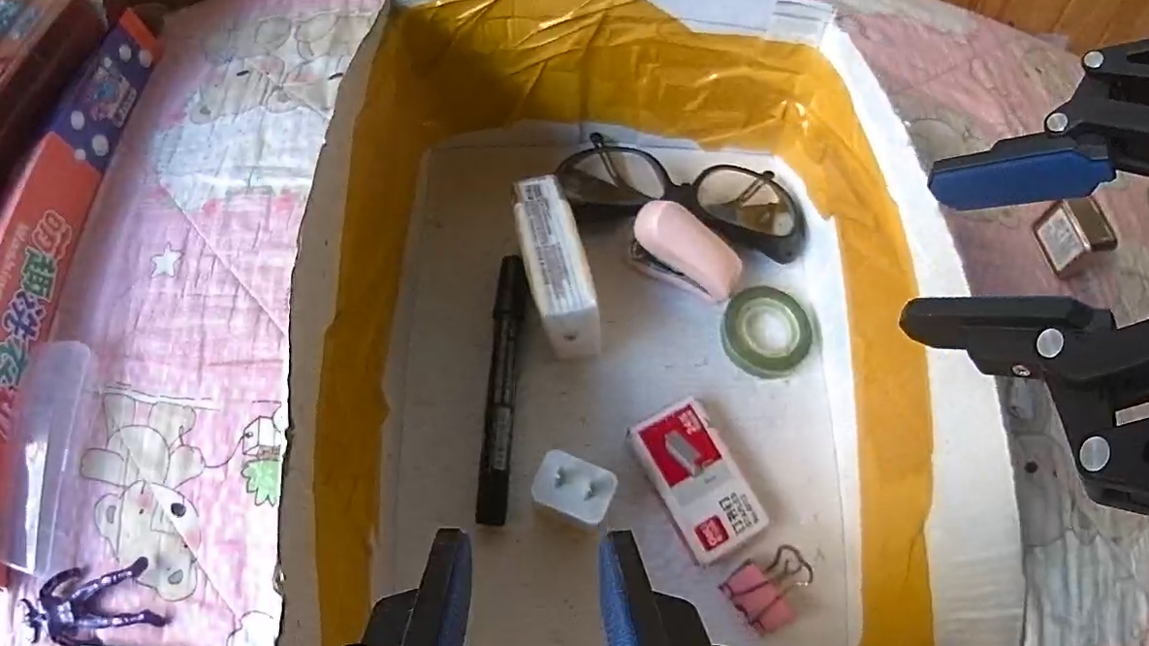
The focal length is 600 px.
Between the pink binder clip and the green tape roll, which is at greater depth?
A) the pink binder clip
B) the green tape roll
B)
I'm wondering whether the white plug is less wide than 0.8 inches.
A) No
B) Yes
A)
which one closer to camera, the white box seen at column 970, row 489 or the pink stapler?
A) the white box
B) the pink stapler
A)
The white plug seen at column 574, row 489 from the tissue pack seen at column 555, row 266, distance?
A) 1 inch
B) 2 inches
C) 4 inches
C)
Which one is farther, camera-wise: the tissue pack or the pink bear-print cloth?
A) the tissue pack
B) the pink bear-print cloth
B)
